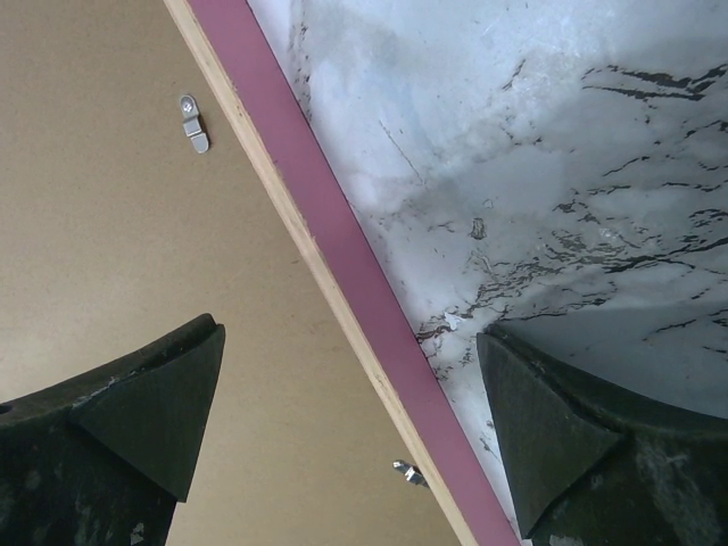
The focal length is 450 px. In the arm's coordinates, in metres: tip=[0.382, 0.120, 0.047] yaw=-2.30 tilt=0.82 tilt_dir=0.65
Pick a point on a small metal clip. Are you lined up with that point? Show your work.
Small metal clip: at (193, 127)
Where the gripper would land, going straight down: (417, 286)
Gap right in the picture ≈ -0.116 m
Gap up in the picture ≈ 0.033 m
Picture right, in the arm's axes = (cos(yaw), sin(yaw)) = (cos(-2.30), sin(-2.30)) = (-0.666, -0.746)
Picture up, in the arm's axes = (-sin(yaw), cos(yaw)) = (0.746, -0.666)
Move = gap right * picture right + gap up * picture up = -0.116 * (-0.666, -0.746) + 0.033 * (0.746, -0.666) = (0.102, 0.065) m
Target = tip + move = (0.382, 0.120) + (0.102, 0.065) = (0.484, 0.185) m
Length of the move = sqrt(0.102^2 + 0.065^2) = 0.121 m
Lined up (within 0.02 m)? 0.121 >= 0.02, so no
